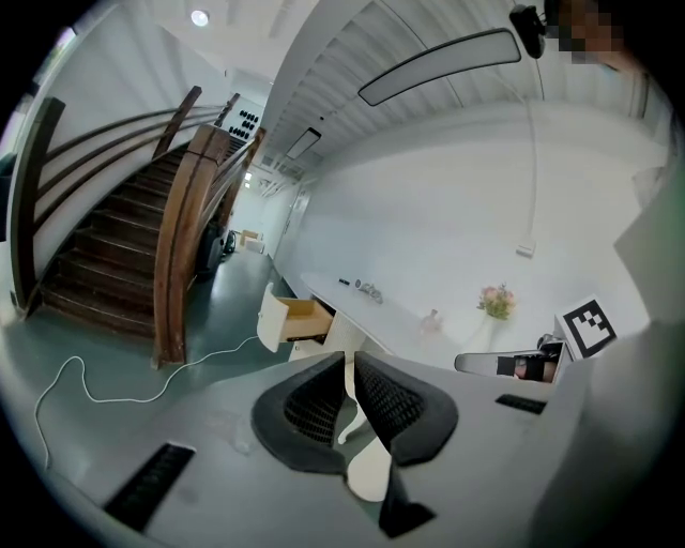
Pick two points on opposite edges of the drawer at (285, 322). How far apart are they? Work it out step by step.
Real size ≈ 27.4 cm
Opposite edges: (260, 312), (317, 335)
Apparent size = sqrt((317 - 260)^2 + (335 - 312)^2) = 61 px
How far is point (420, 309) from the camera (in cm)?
92.3
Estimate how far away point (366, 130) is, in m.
1.71
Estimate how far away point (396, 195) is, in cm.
126.2
